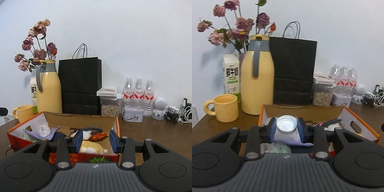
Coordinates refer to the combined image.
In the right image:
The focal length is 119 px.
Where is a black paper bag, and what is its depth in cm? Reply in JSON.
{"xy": [293, 70], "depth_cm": 56.7}
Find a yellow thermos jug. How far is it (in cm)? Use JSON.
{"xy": [257, 82], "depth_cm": 42.2}
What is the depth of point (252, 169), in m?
0.05
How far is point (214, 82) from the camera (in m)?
0.67
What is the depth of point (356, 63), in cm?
67.5
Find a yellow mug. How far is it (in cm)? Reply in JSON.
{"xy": [225, 108], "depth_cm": 36.8}
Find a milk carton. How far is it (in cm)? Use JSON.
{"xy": [231, 75], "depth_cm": 49.8}
